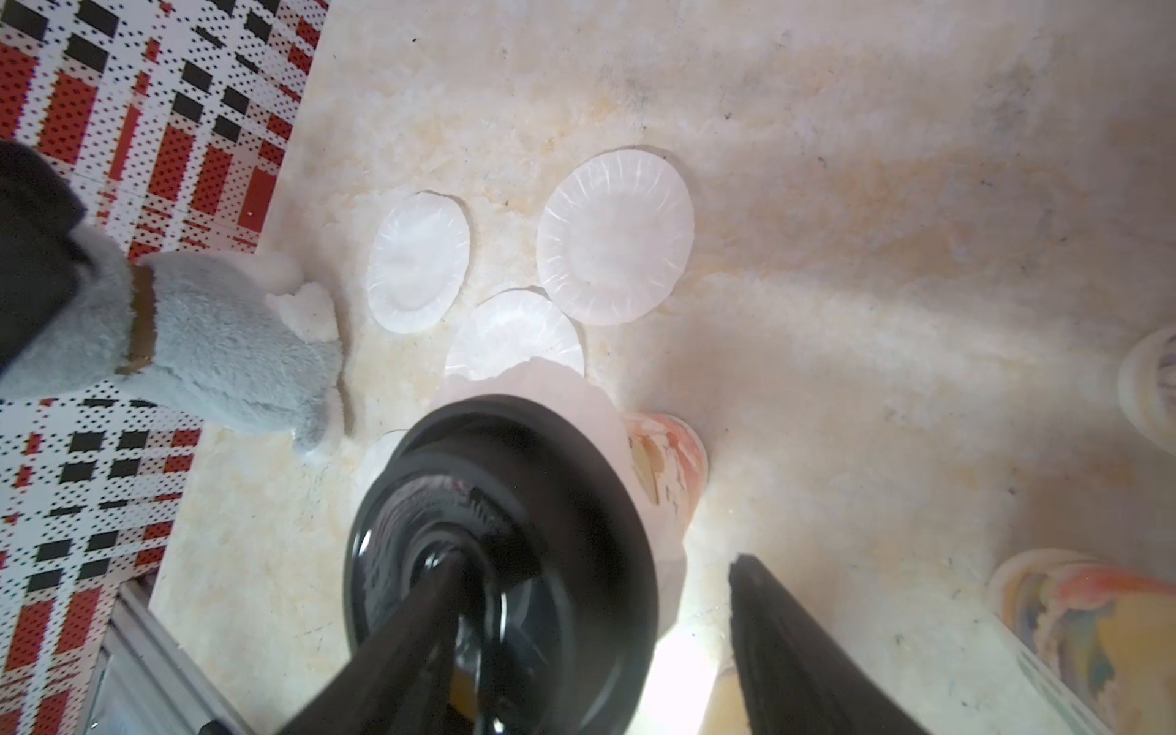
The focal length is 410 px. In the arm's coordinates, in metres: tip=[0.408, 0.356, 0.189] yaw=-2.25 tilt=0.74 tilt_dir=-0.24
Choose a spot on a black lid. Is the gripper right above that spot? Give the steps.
Black lid: pixel (503, 540)
Spot straight below the gripper: (594, 596)
Error right in the image ≈ -0.015 m
Error up in the image ≈ 0.014 m
Image right, in the arm's axes = (cos(yaw), sin(yaw)) = (cos(-2.25), sin(-2.25)) = (-0.628, -0.778)
Image up, in the arm's axes = (-sin(yaw), cos(yaw)) = (0.778, -0.628)
Move = error right × image right + error up × image up = -0.015 × (-0.628, -0.778) + 0.014 × (0.778, -0.628) = (0.020, 0.003) m
Goal = tip + move = (0.408, 0.356) + (0.020, 0.003) = (0.428, 0.359) m
Distance to move = √(0.020² + 0.003²) = 0.02022 m
Lined up (within 0.02 m)? 0.02022 ≥ 0.02, so no
